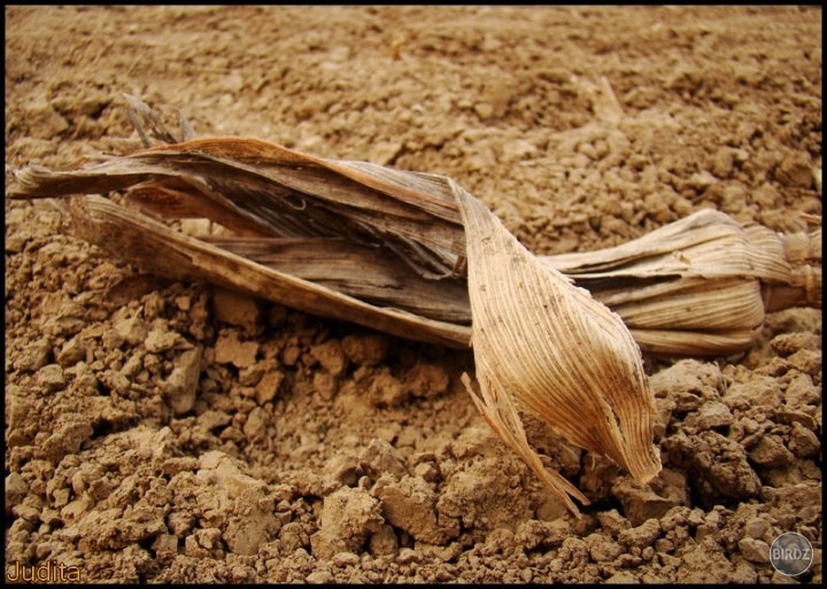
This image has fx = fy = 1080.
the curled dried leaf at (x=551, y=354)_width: 4.7 centimetres
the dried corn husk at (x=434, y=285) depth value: 36.4 centimetres
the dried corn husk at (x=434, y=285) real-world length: 26.5 centimetres
